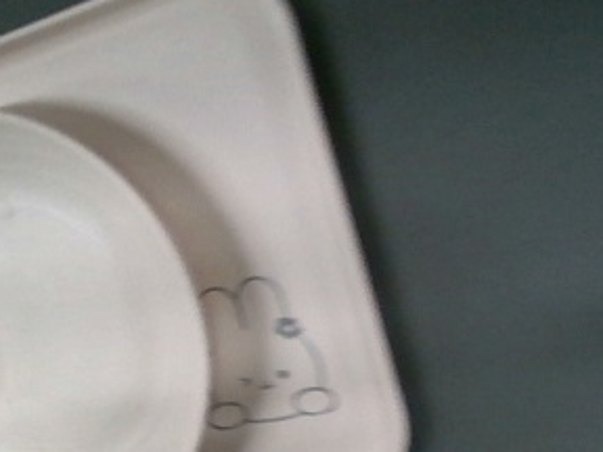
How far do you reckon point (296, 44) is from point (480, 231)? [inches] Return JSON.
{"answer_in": 3.7}
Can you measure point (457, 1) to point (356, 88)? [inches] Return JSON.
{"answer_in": 1.8}
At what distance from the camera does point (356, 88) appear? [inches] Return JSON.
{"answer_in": 11.9}
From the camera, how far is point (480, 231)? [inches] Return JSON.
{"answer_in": 11.8}
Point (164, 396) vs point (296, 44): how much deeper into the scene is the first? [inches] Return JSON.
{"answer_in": 1.8}
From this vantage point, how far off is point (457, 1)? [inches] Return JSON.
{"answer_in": 11.4}
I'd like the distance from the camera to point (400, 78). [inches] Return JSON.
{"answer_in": 11.7}
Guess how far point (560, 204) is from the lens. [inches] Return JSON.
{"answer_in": 11.5}
